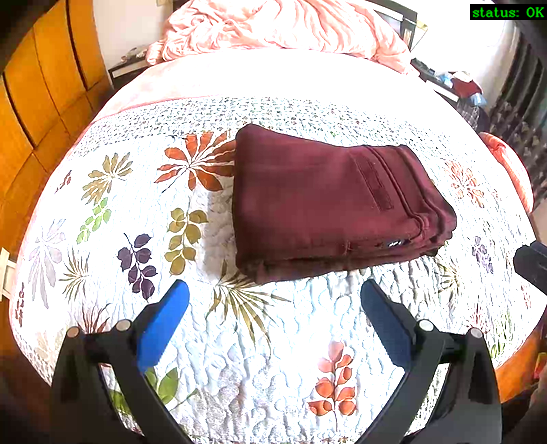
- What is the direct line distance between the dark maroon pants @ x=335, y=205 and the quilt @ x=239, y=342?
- 183 millimetres
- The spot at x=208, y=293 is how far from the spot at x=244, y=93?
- 484 millimetres
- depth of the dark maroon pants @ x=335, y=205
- 225 millimetres
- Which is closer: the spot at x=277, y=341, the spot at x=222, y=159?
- the spot at x=277, y=341
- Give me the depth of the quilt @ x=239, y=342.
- 200 millimetres
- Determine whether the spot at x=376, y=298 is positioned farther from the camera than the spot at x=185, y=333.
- no
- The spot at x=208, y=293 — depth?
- 223 millimetres
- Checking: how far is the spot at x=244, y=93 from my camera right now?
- 465 millimetres
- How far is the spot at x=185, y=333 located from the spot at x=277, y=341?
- 103 millimetres
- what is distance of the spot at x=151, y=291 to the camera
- 215 millimetres
